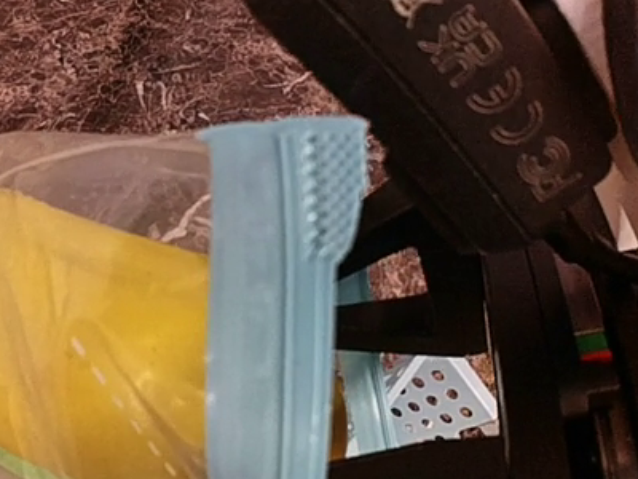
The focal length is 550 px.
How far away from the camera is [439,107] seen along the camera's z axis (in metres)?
0.055

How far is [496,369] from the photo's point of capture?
0.089 meters

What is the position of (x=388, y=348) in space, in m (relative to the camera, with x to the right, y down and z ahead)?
(0.021, 0.033, 0.162)

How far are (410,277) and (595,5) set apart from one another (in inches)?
14.86

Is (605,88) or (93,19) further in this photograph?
(93,19)

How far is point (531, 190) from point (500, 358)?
0.037 metres

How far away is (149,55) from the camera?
0.370 metres

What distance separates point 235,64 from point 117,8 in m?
0.103

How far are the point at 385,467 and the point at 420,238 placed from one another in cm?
6.5

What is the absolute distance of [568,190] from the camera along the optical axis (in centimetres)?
6.2

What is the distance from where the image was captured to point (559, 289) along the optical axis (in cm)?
9.4

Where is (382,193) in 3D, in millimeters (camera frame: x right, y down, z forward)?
(16, -11, 136)

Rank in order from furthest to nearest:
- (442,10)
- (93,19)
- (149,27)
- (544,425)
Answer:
(149,27) → (93,19) → (544,425) → (442,10)

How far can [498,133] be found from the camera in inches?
2.25

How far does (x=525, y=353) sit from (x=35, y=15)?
38.1cm

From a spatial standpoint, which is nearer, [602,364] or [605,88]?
[605,88]

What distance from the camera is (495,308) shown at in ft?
0.313

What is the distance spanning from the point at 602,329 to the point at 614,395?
0.013 m

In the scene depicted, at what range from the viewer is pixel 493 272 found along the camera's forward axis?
101 millimetres

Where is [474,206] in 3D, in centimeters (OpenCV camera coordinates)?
(1.9, -0.4, 6.5)

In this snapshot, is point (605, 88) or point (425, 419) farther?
point (425, 419)

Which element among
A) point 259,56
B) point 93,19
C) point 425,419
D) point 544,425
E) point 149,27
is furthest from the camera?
point 259,56

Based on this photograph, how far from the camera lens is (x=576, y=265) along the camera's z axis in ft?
0.321
